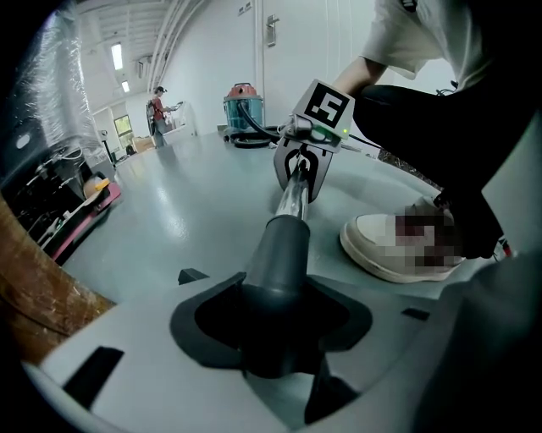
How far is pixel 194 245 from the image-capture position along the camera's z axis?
0.206m

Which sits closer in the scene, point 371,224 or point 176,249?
point 371,224

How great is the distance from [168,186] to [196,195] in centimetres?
17.8

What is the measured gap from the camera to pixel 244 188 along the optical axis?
1.171 feet

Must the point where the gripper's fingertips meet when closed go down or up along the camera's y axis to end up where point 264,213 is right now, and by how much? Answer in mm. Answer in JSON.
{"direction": "up", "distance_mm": 52}

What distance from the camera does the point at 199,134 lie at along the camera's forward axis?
7.316 ft

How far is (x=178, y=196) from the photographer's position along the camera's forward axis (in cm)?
33.2

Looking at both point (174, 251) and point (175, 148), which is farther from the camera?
point (175, 148)

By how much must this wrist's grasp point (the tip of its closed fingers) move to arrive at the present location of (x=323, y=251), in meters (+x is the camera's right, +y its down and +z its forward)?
(0.079, 0.012, 0.091)

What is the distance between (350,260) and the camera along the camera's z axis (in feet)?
0.605

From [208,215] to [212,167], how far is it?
0.317 meters

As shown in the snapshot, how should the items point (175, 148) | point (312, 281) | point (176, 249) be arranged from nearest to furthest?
1. point (312, 281)
2. point (176, 249)
3. point (175, 148)

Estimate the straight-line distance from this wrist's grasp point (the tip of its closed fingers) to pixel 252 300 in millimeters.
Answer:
48

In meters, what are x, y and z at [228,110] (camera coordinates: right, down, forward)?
(-0.348, -0.832, 0.833)

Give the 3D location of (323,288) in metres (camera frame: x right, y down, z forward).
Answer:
(0.031, 0.045, 0.065)

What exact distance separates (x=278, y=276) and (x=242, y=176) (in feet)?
1.299

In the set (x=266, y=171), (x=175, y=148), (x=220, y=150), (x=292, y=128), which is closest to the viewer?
(x=292, y=128)

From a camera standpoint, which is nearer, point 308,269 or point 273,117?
point 308,269

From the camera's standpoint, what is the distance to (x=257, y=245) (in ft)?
0.691

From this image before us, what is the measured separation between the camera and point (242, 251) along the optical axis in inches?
7.91

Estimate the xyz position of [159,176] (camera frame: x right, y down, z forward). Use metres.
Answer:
(-0.526, -0.174, 0.474)

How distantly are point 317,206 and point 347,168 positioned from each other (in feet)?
1.136

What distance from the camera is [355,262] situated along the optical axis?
0.181 meters

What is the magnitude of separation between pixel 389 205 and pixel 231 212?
43.7 centimetres

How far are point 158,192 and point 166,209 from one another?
0.479 ft

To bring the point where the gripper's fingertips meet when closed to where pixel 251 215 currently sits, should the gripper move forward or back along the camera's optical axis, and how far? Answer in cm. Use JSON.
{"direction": "forward", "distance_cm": 15.9}

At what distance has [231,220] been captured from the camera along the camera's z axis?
25.8cm
